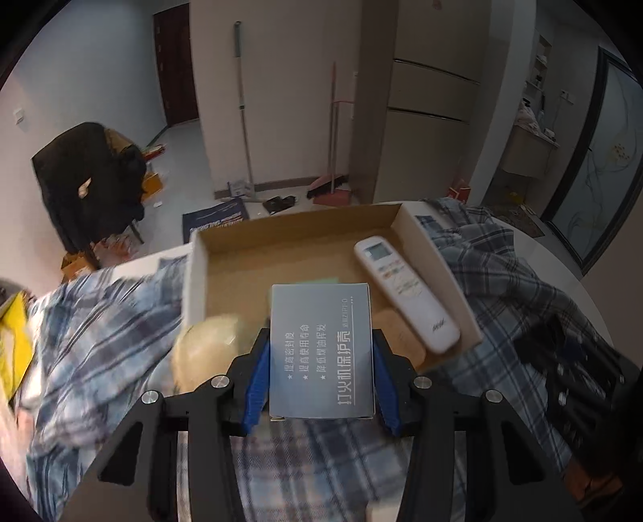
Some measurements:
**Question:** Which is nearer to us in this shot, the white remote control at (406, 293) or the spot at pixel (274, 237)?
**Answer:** The white remote control at (406, 293).

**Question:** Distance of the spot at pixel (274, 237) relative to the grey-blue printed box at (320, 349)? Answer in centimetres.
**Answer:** 18.4 centimeters.

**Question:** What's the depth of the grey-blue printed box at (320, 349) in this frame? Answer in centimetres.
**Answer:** 11.2 centimeters.

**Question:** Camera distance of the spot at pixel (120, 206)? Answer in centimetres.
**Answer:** 93.7 centimeters.

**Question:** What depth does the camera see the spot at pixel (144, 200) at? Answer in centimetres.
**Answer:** 162.7 centimeters.

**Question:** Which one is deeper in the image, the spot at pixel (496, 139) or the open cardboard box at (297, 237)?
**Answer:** The spot at pixel (496, 139).

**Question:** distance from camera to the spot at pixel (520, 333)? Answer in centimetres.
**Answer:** 22.2 centimeters.

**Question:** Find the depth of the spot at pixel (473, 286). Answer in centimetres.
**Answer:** 25.1 centimeters.

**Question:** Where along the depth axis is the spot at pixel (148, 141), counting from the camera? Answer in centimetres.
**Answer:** 244.1 centimeters.

